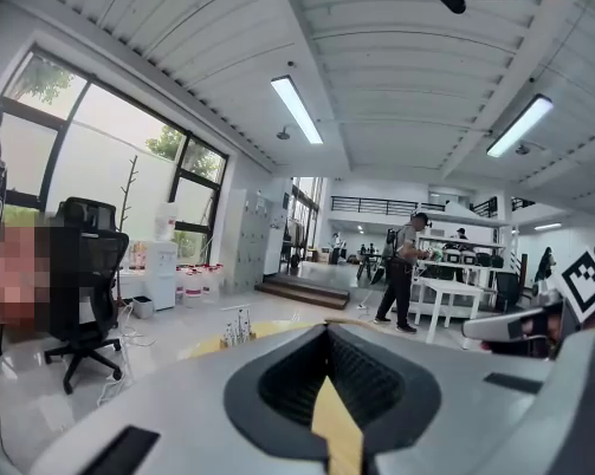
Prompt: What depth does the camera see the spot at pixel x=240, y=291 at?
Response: 3.25 m

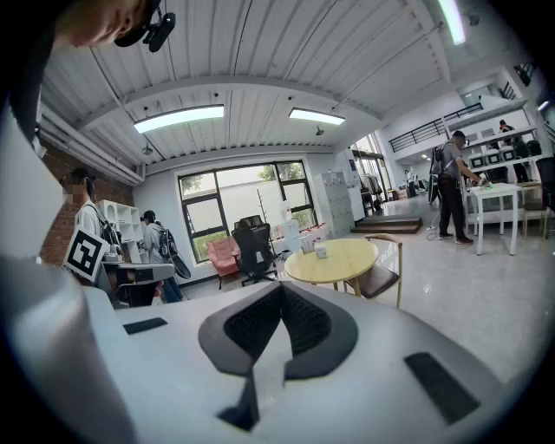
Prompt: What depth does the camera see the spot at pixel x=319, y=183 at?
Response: 3.59 m

